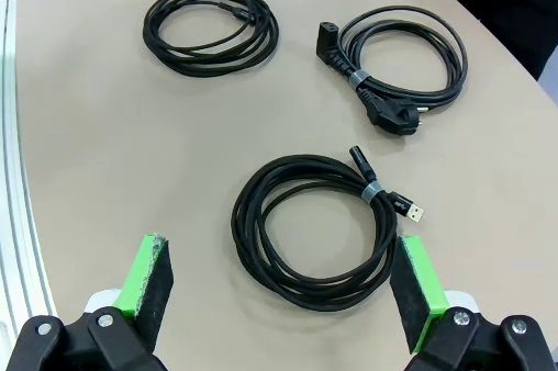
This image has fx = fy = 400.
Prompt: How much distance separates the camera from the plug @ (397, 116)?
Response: 35.8 centimeters

